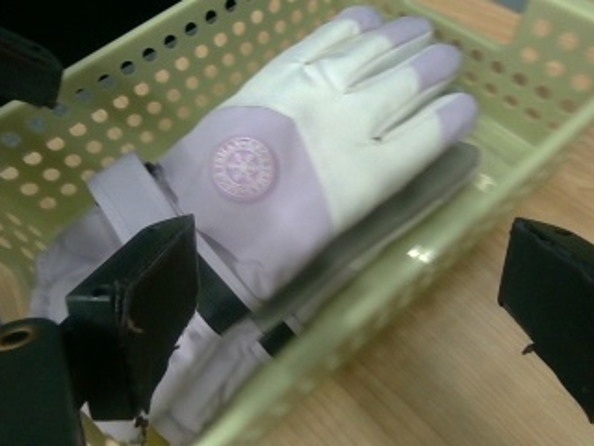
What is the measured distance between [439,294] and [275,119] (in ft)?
0.40

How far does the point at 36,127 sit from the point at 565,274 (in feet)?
0.84

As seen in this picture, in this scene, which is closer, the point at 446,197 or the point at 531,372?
the point at 531,372

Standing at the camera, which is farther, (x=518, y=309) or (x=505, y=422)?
(x=505, y=422)

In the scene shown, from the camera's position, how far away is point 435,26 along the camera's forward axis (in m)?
0.25

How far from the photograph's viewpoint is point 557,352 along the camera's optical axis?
7.9 cm

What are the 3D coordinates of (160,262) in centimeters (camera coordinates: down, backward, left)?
(0.7, -7.2, 2.4)

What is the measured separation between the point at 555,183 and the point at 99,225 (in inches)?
9.83

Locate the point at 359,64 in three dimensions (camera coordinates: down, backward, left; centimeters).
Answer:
(-8.0, -20.2, -3.2)

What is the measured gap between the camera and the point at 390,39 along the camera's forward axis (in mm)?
214

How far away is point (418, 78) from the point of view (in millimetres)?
201

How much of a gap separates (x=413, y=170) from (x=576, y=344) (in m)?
0.12

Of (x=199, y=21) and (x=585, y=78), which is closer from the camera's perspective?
(x=585, y=78)

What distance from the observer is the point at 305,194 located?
0.597 ft

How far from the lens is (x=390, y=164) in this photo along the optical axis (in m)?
0.18

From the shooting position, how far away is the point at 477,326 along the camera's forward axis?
7.82 inches

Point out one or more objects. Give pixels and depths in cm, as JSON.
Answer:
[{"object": "basket", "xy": [129, 103], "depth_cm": 25.5}, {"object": "glove", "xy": [288, 175], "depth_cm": 18.6}]

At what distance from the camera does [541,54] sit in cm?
20.5
